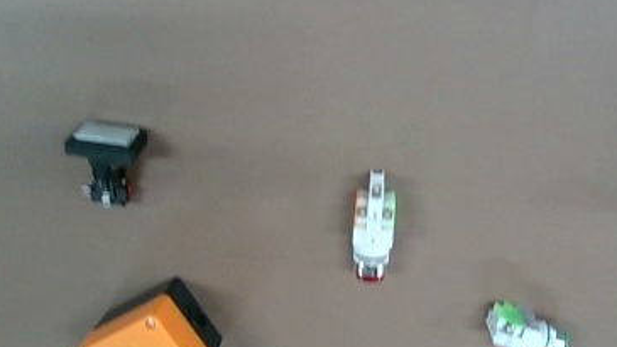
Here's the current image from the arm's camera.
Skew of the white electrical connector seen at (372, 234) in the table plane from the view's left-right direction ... 86 deg
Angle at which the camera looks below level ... 70 deg
